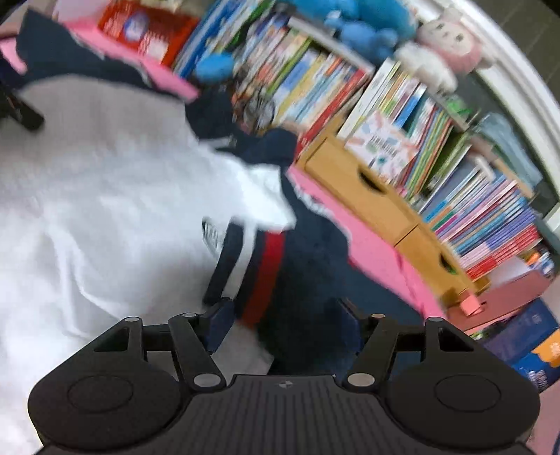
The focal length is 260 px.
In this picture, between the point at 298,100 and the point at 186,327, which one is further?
the point at 298,100

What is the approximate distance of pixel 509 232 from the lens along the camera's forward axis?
437 millimetres

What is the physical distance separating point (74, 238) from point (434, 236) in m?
0.55

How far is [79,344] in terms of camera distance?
0.279ft

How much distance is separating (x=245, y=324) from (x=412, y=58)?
560mm

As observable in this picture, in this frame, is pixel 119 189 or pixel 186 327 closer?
pixel 186 327

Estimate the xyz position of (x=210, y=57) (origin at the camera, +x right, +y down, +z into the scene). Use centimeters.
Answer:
(-14.5, -35.6, 40.0)

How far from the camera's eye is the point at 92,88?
0.21 metres

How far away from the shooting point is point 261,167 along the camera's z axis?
304 millimetres

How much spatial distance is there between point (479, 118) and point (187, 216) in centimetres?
65.6

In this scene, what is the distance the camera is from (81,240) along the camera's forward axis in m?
0.12

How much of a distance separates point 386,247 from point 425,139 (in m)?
0.24

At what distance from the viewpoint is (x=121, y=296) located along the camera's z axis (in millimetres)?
118

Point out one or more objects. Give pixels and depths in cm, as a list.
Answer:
- white jacket [104,192]: 15.2 cm

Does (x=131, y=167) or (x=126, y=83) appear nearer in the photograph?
(x=131, y=167)

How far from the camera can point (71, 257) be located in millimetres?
108

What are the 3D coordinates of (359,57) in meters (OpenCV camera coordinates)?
(0.146, -0.366, 0.413)

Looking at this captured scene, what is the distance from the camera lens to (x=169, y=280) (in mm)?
147
